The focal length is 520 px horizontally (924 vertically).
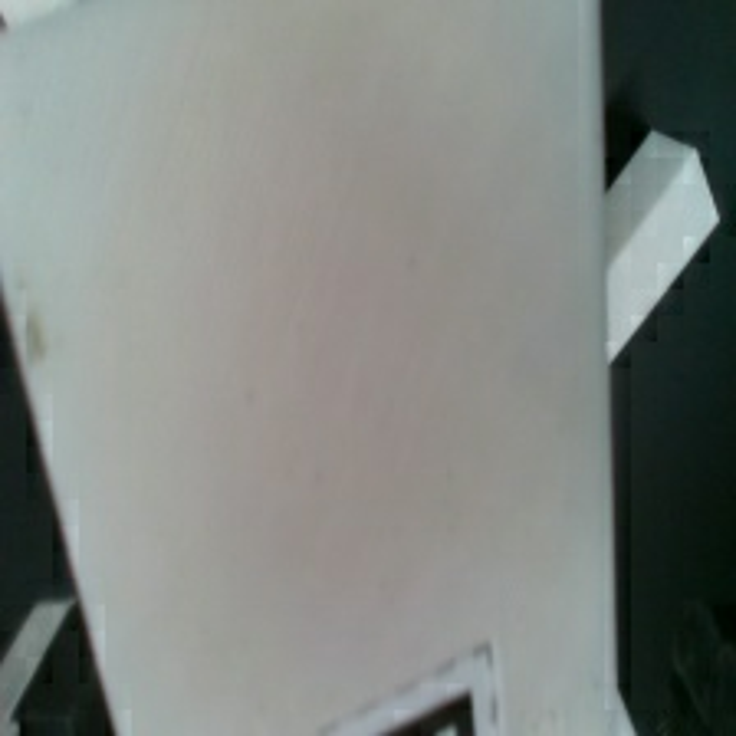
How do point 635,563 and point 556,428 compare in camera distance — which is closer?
point 556,428

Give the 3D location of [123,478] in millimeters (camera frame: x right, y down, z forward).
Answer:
(-26, 7, 55)

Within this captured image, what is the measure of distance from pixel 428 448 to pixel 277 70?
28 mm

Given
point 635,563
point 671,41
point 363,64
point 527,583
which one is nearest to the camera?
point 363,64

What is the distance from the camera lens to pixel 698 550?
0.897 feet

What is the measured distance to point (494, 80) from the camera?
1.96 inches

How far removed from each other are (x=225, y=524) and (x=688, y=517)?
27.9 centimetres

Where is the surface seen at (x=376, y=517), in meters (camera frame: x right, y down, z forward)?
(0.000, 0.010, 0.060)

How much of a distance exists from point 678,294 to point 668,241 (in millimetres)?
46

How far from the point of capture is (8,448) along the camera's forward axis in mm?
232

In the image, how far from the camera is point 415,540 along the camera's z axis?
0.201ft

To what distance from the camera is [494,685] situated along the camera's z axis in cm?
6.7

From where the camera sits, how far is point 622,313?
0.685ft

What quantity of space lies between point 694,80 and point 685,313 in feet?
0.197

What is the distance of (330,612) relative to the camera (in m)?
0.062

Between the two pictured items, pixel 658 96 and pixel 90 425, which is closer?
pixel 90 425

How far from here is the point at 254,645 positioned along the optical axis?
0.061 metres

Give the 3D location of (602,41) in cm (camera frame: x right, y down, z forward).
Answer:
(9.5, -7.5, 21.5)

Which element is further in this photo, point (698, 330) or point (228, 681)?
point (698, 330)

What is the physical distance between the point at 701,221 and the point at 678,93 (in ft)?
0.127

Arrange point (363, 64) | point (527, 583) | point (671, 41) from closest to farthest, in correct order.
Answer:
point (363, 64), point (527, 583), point (671, 41)

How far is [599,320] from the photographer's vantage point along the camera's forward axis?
2.33 inches

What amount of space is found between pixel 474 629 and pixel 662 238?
17.8 centimetres
